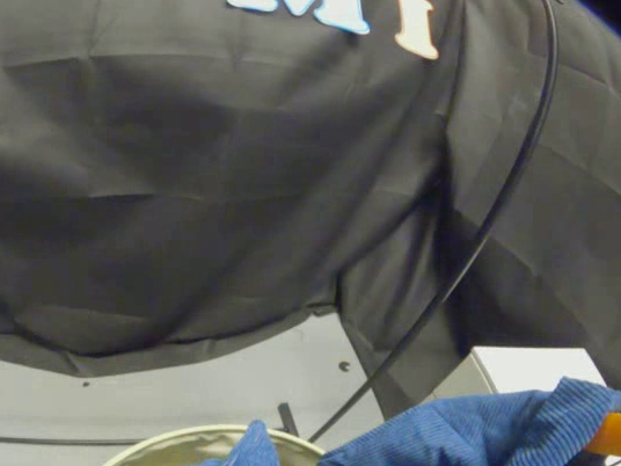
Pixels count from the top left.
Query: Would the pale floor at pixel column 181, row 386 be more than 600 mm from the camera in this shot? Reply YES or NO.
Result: YES.
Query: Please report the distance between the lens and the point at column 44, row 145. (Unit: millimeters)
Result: Its depth is about 635 mm.
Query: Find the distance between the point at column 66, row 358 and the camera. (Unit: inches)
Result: Maybe 34.5 in.
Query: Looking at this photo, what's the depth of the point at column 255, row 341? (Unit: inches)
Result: Its depth is about 47.3 in.
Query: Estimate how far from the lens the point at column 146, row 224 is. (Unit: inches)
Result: Somewhere near 33.5 in.
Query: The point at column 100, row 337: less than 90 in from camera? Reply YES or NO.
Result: YES.
